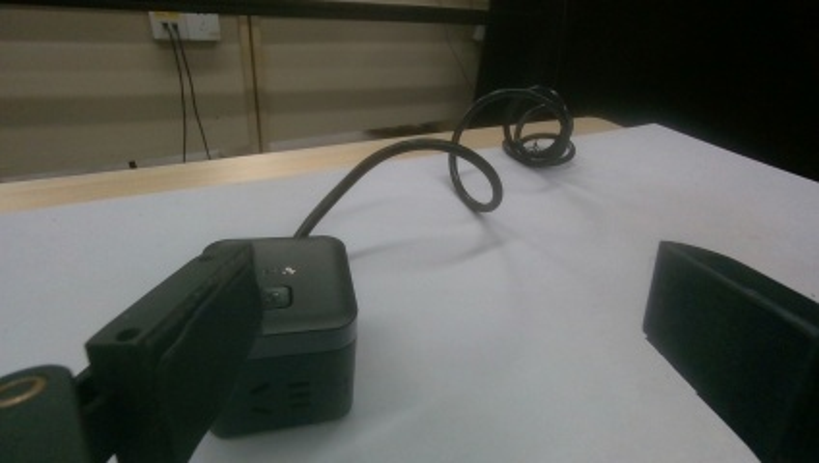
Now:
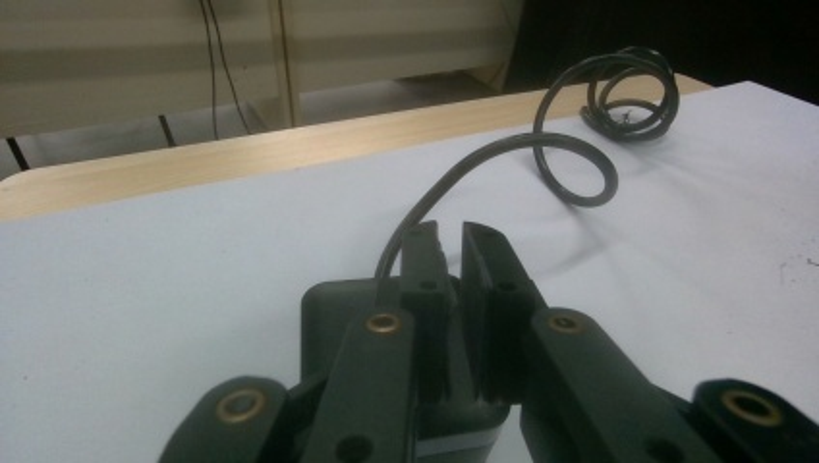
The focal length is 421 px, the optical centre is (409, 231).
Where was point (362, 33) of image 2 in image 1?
[330, 88]
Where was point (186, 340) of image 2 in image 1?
[117, 310]
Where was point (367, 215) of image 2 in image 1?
[296, 218]
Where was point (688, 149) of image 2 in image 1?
[590, 173]
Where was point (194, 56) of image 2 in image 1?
[167, 106]
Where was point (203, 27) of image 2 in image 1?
[177, 81]
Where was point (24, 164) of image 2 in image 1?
out of view
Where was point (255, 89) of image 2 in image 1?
[227, 138]
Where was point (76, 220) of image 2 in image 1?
[28, 220]
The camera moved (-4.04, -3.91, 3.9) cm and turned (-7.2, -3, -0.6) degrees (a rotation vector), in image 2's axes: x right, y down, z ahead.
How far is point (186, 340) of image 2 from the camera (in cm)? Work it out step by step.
In image 1: (117, 310)
Lens distortion: small
Without the rotation = (117, 310) rotated by (7.2, 3, 0.6) degrees = (152, 252)
Parallax in y = 252 - 340 = -88 px
Pixels from centre = 252 - 231 = 21 px
Depth = (focal length * move down - pixels from centre * move ahead) / parallax = (421 * (-3.91) - 21 * 3.9) / (-88) = (-1646.11 - 81.9) / (-88) = -1728.01 / (-88) = 19.6 cm
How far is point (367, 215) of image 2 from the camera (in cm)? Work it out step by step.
In image 1: (296, 218)
Lens distortion: small
Without the rotation = (296, 218) rotated by (7.2, 3, 0.6) degrees = (319, 164)
Parallax in y = 164 - 215 = -51 px
Pixels from centre = 164 - 231 = -67 px
Depth = (focal length * move down - pixels from centre * move ahead) / parallax = (421 * (-3.91) - (-67) * 3.9) / (-51) = (-1646.11 - (-261.3)) / (-51) = -1384.81 / (-51) = 27.2 cm
